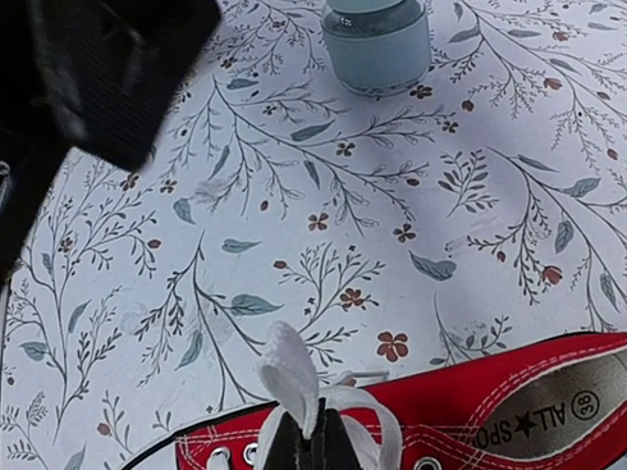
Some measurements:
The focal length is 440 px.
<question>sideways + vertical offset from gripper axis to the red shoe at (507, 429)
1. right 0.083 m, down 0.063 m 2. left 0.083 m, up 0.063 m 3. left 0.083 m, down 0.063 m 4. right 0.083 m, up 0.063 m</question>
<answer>1. right 0.083 m, down 0.063 m</answer>
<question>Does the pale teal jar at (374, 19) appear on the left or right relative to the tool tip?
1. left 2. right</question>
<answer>2. right</answer>
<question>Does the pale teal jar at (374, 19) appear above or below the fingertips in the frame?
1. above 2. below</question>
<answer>1. above</answer>
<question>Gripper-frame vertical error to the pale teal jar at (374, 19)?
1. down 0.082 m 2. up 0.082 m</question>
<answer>2. up 0.082 m</answer>
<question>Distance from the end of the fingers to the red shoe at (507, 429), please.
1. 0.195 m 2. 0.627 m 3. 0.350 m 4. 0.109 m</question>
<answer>4. 0.109 m</answer>
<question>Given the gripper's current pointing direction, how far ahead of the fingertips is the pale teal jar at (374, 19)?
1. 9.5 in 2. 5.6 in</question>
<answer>1. 9.5 in</answer>
